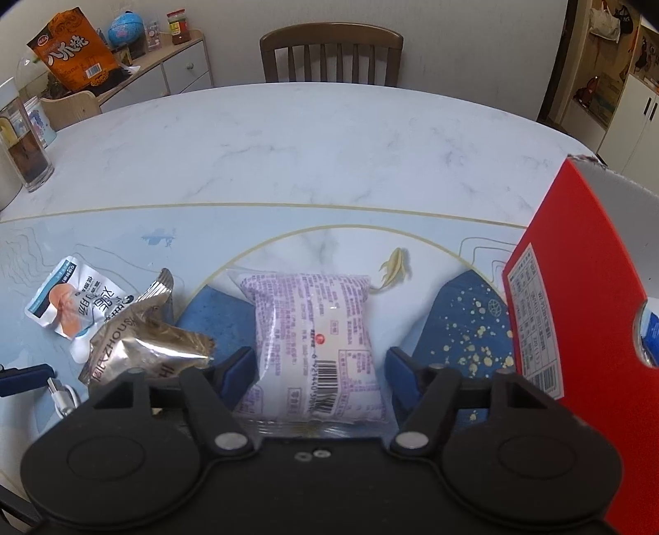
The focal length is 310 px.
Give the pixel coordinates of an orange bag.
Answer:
[70, 52]

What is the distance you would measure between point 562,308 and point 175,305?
0.782 feet

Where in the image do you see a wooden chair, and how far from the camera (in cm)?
[331, 33], 72.8 cm

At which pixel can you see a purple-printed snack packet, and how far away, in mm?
(313, 342), 128 mm

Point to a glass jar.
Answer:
[25, 152]

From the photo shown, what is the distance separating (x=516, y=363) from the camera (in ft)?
0.540

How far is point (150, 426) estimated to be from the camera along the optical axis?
0.053 metres

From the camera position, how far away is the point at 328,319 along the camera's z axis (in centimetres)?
13.3

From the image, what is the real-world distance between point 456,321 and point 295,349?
0.116 m

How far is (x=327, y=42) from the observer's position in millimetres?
752

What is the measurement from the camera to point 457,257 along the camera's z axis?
21.5cm

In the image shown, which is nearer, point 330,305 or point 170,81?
point 330,305

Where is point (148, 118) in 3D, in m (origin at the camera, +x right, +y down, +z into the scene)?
(-0.284, -0.264, 0.386)

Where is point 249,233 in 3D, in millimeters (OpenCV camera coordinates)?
(-58, -37, 231)

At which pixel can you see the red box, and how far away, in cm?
(585, 296), 10.5 cm

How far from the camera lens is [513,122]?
0.362 metres

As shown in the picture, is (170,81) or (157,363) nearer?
(157,363)

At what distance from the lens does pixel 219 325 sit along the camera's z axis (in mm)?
187

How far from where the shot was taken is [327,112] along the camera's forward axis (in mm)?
348

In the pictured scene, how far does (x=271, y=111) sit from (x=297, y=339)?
343 mm

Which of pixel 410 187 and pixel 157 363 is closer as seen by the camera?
pixel 157 363

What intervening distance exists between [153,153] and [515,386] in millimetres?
410
